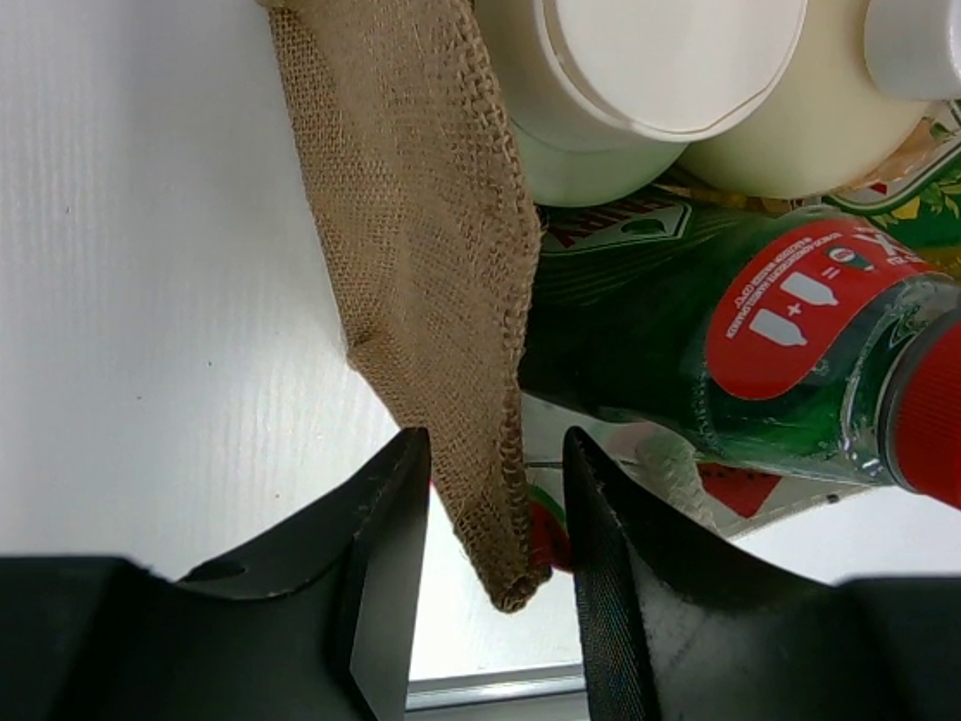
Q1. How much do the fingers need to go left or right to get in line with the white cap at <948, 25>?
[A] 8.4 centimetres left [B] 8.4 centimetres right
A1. B

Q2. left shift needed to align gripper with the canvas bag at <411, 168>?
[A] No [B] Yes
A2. B

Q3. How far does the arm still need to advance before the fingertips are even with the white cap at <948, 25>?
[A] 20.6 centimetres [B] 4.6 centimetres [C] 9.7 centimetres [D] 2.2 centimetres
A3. B

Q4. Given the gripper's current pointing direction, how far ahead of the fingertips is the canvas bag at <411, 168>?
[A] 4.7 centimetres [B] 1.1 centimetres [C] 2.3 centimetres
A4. A

